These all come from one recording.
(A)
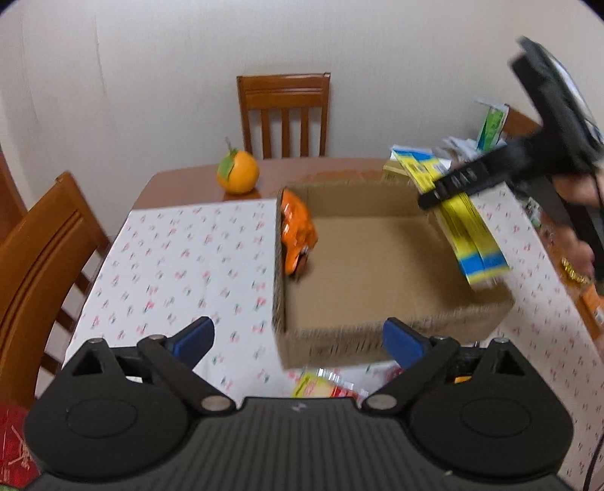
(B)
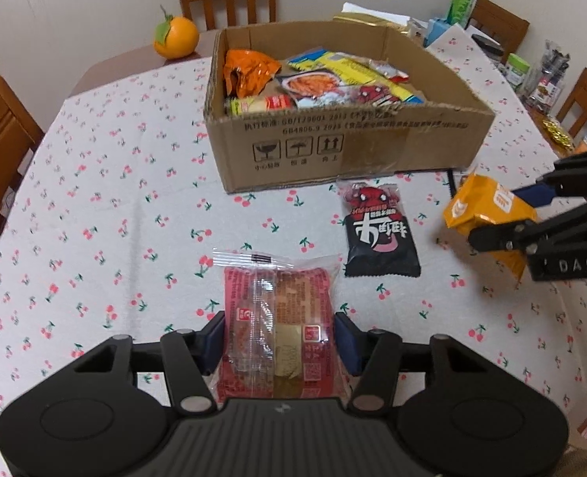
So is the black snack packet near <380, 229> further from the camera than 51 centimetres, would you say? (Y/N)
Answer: N
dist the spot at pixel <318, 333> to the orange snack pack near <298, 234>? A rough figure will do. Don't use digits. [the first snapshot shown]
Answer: fifteen centimetres
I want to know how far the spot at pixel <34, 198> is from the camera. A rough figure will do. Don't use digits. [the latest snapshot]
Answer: twenty-four centimetres
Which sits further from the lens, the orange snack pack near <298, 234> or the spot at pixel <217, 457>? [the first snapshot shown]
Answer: the orange snack pack near <298, 234>
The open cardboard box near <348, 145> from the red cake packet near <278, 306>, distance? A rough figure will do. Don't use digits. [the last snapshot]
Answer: fourteen centimetres
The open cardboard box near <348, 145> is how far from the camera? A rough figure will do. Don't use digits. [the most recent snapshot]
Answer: twenty-two centimetres
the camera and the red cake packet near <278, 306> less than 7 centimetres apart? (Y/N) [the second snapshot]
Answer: N
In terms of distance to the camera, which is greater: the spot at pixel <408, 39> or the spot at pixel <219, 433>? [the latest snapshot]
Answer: the spot at pixel <408, 39>
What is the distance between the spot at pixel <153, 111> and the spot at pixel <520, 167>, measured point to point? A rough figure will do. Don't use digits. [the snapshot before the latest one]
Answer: one hundred thirty-five centimetres
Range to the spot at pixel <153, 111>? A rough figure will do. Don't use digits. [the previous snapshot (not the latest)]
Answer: one hundred four centimetres
